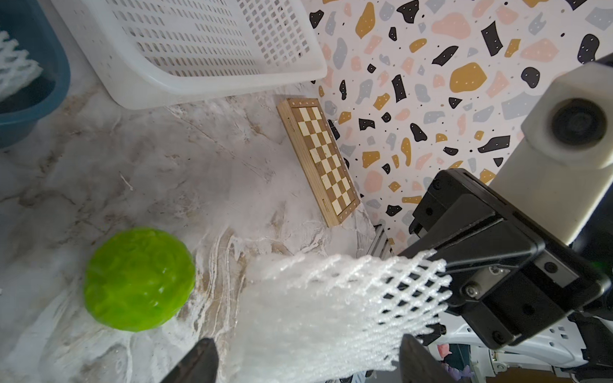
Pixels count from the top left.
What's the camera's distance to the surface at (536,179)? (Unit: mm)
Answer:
136
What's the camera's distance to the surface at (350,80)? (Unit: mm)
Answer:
633
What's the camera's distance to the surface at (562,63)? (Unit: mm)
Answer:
464
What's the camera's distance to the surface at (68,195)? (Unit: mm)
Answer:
203
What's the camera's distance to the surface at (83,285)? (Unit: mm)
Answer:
192
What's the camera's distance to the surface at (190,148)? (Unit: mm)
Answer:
304
